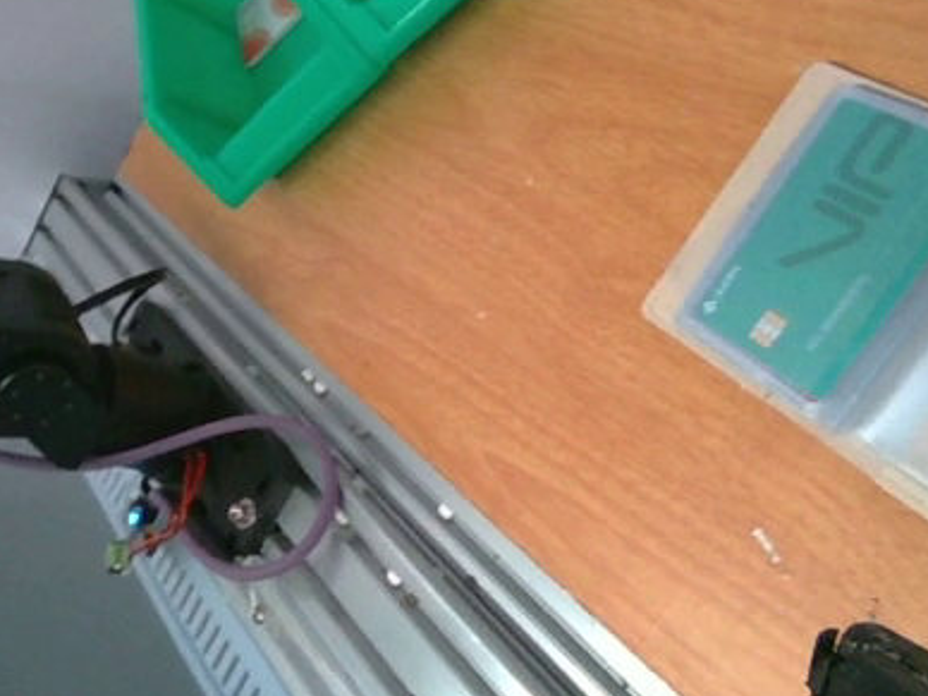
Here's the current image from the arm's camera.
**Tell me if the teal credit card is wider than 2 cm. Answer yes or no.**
Yes

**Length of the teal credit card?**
8.5 cm

